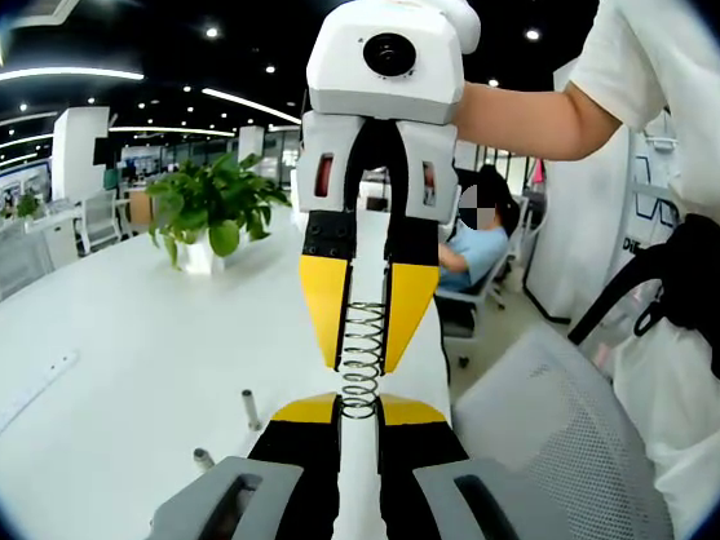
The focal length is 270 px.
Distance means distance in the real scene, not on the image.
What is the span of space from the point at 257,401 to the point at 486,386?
0.279 meters

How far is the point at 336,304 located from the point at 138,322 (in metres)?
0.501

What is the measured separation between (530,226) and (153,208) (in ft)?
18.062

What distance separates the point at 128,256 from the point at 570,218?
3.056m

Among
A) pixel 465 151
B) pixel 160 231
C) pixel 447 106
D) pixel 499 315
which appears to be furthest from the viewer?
pixel 465 151

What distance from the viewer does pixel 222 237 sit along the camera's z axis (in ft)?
1.820

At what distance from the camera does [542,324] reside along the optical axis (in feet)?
0.801

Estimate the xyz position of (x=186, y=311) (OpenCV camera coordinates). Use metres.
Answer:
(-0.337, 0.080, 0.452)

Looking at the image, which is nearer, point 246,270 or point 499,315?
point 246,270

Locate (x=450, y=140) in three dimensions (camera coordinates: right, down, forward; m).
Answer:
(0.047, -0.067, 0.125)

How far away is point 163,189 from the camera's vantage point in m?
0.560

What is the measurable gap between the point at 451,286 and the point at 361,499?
990mm

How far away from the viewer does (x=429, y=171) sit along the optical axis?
12.2 centimetres

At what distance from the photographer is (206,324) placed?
425 millimetres

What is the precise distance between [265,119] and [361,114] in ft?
22.109

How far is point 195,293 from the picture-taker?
1.709 feet

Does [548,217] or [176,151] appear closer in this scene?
[548,217]

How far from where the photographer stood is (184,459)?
0.190 m

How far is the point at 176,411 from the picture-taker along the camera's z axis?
245 mm

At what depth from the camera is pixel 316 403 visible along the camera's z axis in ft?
0.312

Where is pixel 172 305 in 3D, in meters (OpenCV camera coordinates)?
(-0.382, 0.070, 0.461)

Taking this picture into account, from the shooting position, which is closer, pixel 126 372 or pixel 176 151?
pixel 126 372

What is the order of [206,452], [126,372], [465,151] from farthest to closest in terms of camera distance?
[465,151]
[126,372]
[206,452]
